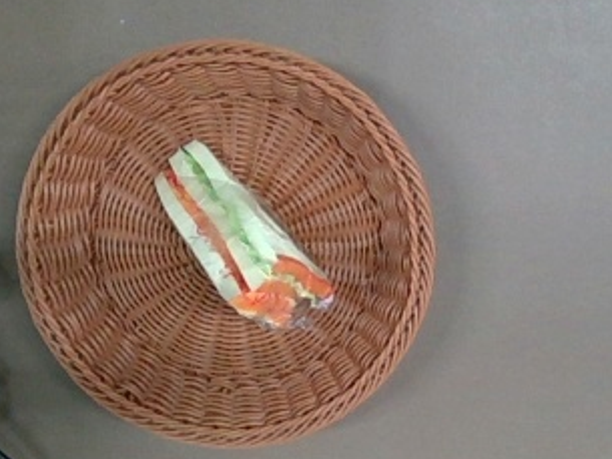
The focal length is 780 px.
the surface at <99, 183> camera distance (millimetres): 591
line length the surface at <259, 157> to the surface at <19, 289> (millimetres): 216
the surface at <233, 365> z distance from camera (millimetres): 608
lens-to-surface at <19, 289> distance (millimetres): 624
